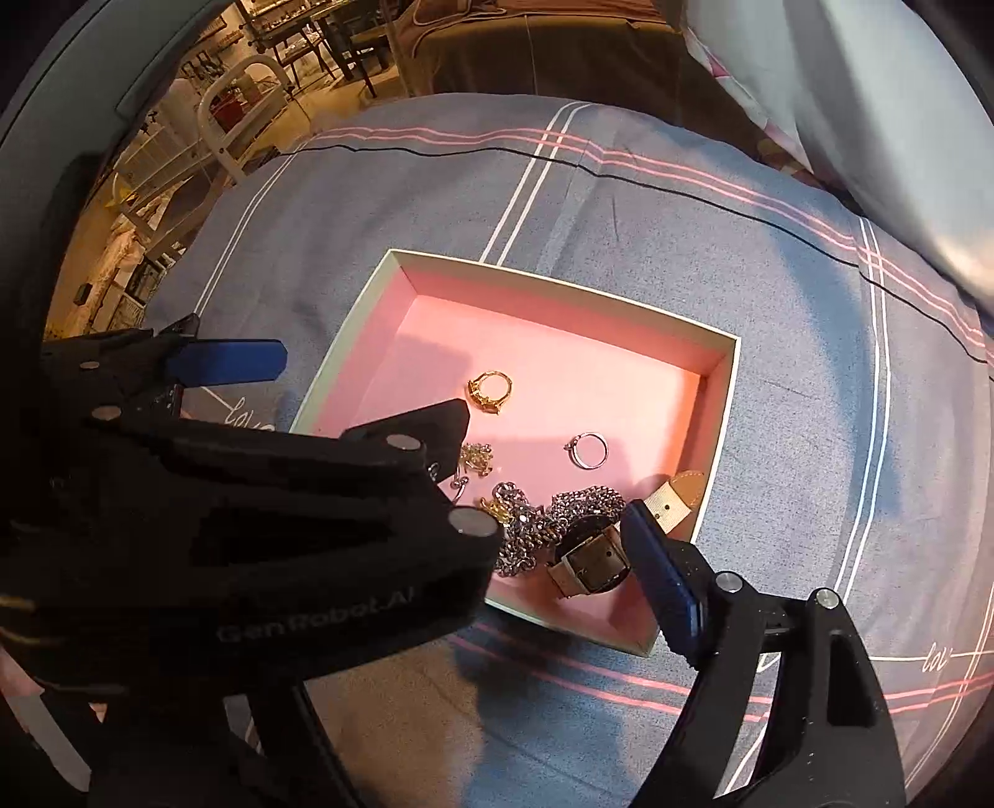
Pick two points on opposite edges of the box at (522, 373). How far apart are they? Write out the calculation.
Physical size: about 11.1 cm
Edge pixels: (495, 484), (546, 278)
Size in pixels = sqrt((546 - 495)^2 + (484 - 278)^2) = 212 px
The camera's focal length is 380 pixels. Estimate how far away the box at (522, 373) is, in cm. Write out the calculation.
Depth = focal length * physical size / size in pixels = 380 * 11.1 / 212 = 19.9 cm
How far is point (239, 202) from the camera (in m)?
0.332
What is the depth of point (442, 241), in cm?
26.2
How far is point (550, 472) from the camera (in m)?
0.199
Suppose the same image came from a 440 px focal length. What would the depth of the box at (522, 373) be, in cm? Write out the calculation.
Depth = focal length * physical size / size in pixels = 440 * 11.1 / 212 = 23.0 cm
